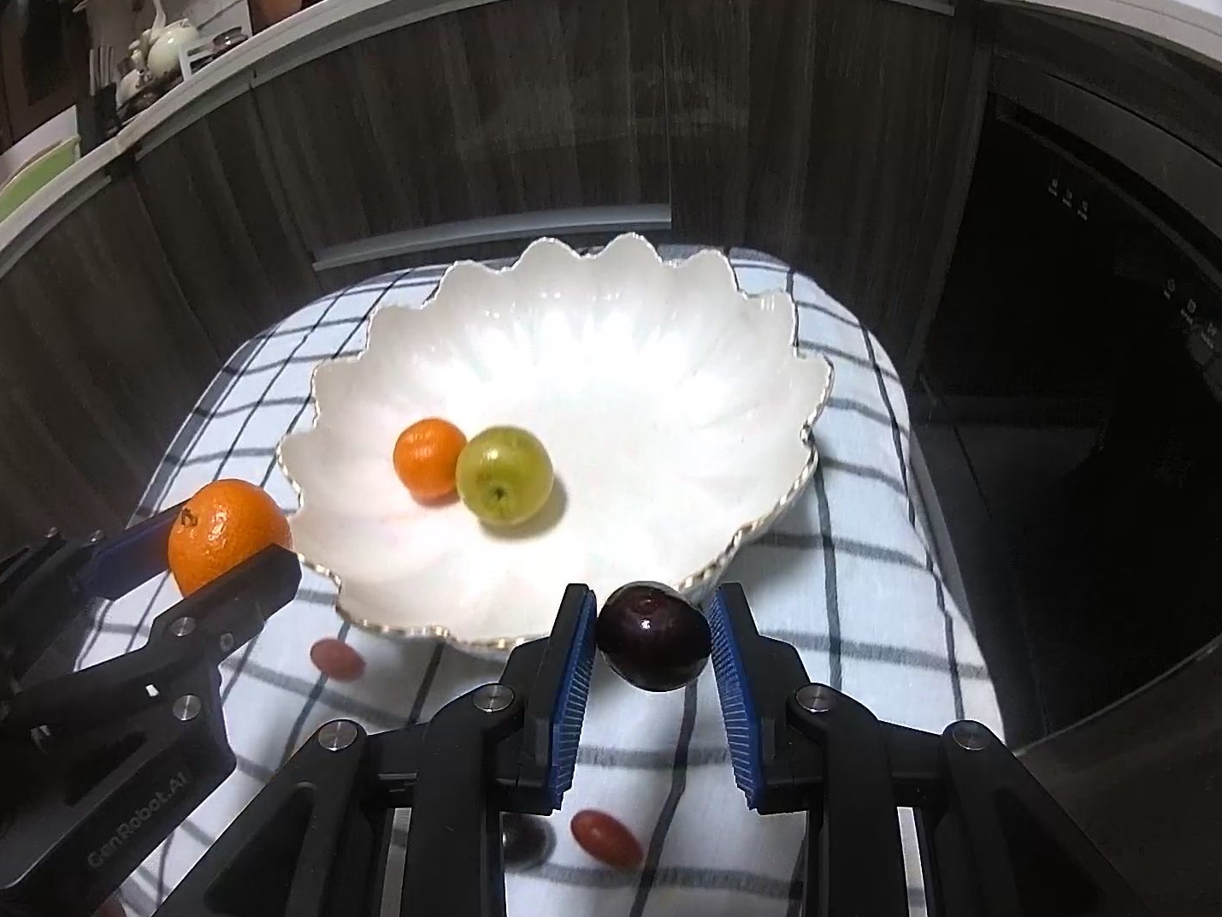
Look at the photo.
The green fruit at (x=505, y=476) is roughly 4.7 cm across.
As for the dark fruit at (x=652, y=638) and the green fruit at (x=505, y=476), the farther away is the green fruit.
